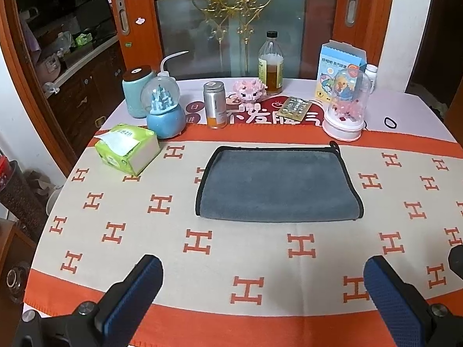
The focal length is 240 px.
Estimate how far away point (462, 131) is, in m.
1.59
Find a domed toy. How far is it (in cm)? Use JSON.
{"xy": [346, 105], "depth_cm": 50.7}
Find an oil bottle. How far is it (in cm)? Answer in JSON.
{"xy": [271, 64], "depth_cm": 61.7}
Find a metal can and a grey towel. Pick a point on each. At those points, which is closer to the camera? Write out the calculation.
Metal can: pixel (215, 105), depth: about 53.7 cm
Grey towel: pixel (278, 185), depth: about 46.0 cm
Depths: 46.0 < 53.7
Closer: grey towel
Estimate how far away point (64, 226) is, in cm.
38.9
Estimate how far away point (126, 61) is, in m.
0.74
